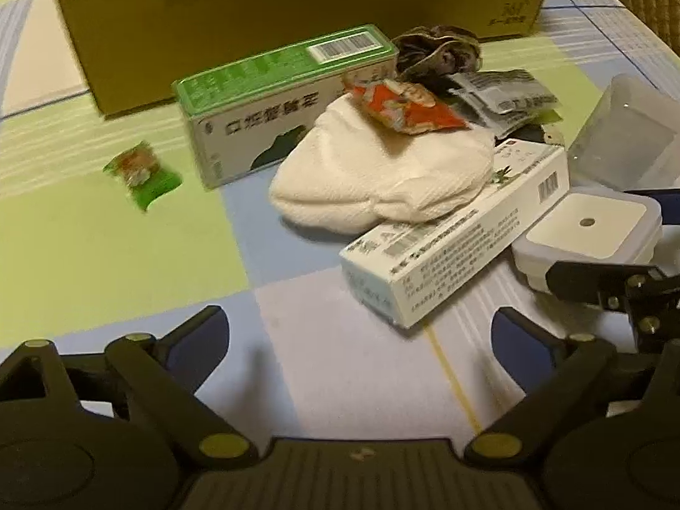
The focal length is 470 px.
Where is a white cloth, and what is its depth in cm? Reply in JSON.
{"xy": [380, 172], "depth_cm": 20.5}
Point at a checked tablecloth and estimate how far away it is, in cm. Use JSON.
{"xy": [60, 253], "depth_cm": 20.8}
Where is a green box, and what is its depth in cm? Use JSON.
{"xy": [274, 95], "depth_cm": 21.6}
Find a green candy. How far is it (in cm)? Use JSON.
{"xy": [143, 174], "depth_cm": 22.7}
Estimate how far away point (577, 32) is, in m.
0.382
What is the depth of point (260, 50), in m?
0.271
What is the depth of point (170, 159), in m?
0.251
